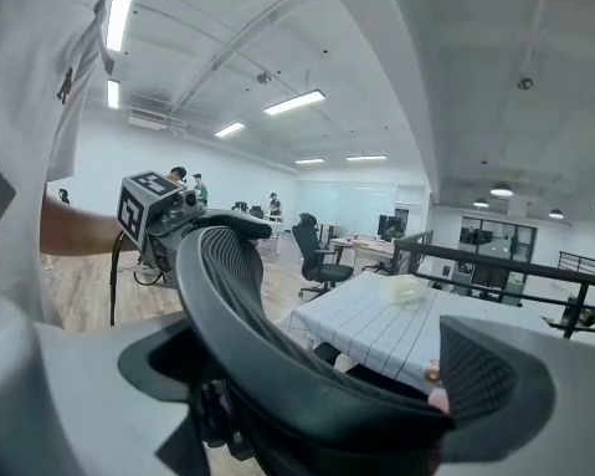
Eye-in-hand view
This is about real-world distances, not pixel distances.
The spot at 463,91 and the spot at 449,221 sit about 593 cm from each other.
The spot at 263,303 and the spot at 399,210 sit about 504 cm from each other.
The spot at 186,132 and the spot at 492,185 sit about 995 cm from each other.
From the lens, the spot at 449,221 is about 616 cm away.
Measured from the camera, the spot at 186,132 is 442 cm away.
The distance between the lens and the spot at 263,303 is 220 cm.
Seen from the camera, of the spot at 404,280 and the spot at 492,185 the further one is the spot at 492,185.
In this image, the depth of the spot at 399,210 is roughly 534 cm.
